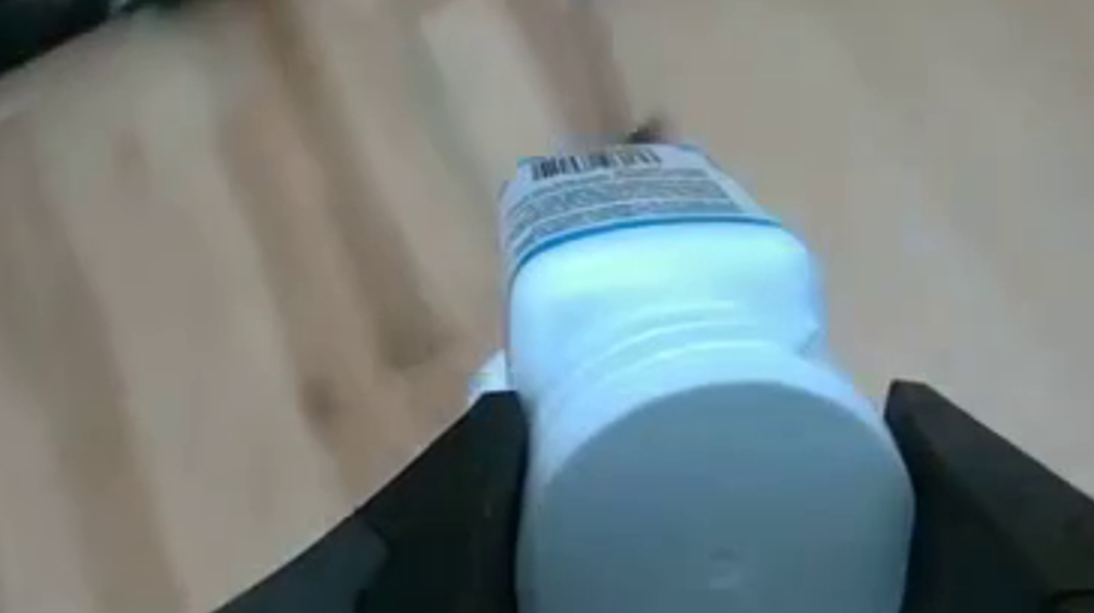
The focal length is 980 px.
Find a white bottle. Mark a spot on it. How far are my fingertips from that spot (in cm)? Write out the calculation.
Where the fingertips would meet: pixel (674, 440), depth ≈ 10.9 cm
White bottle: pixel (716, 536), depth ≈ 8.7 cm
Forward = object depth - fingertip depth = 8.7 - 10.9 = -2.2 cm
Right of the fingertips ≈ 0.2 cm
Down from the fingertips ≈ 0.5 cm
Total distance = sqrt(forward^2 + right^2 + down^2) = sqrt((-2.2)^2 + 0.2^2 + 0.5^2) = 2.3 cm
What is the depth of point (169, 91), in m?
0.569
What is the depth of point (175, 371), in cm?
50.7
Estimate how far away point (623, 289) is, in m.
0.107
